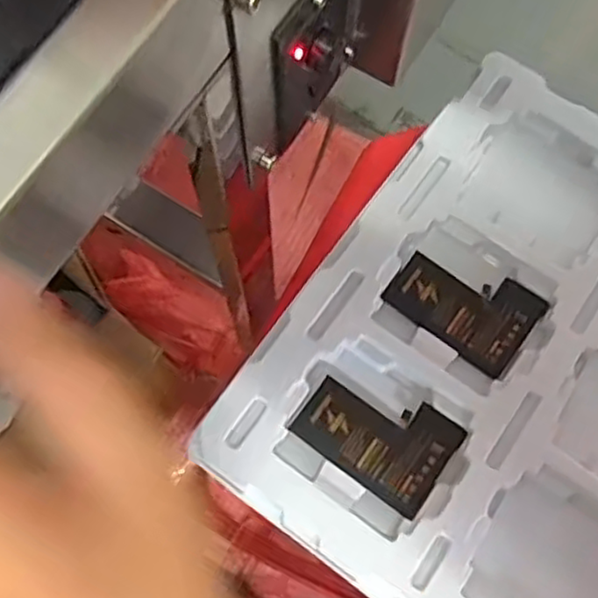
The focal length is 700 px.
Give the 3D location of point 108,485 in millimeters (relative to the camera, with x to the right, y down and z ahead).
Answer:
(-40, 39, 145)

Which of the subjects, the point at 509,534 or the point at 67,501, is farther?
the point at 509,534

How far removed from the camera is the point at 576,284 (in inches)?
15.88

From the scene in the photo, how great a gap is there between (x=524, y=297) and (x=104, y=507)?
0.324 meters

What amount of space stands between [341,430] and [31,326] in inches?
9.82

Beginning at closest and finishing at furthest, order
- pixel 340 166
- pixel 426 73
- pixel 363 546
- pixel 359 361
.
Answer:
pixel 363 546
pixel 359 361
pixel 340 166
pixel 426 73

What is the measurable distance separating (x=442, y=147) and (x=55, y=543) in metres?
0.356

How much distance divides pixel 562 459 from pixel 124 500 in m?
0.292

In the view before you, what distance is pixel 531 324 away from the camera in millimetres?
404

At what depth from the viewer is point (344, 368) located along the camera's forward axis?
15.63 inches

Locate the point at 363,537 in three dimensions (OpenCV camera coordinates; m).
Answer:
(0.033, 0.124, 0.361)

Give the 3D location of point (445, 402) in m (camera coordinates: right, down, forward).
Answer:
(0.082, 0.058, 0.388)

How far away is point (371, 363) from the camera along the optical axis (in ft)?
1.303

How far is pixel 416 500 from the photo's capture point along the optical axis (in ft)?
1.222

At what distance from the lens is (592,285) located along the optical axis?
1.328 ft

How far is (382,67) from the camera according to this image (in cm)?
39.5

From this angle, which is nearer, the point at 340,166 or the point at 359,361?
the point at 359,361

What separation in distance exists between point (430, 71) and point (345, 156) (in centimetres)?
28.5

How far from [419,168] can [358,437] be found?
16.7cm

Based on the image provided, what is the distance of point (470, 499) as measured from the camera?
367 mm

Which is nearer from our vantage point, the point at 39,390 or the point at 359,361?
the point at 39,390

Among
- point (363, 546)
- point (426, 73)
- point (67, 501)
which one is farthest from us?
point (426, 73)

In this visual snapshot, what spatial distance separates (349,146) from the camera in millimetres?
994
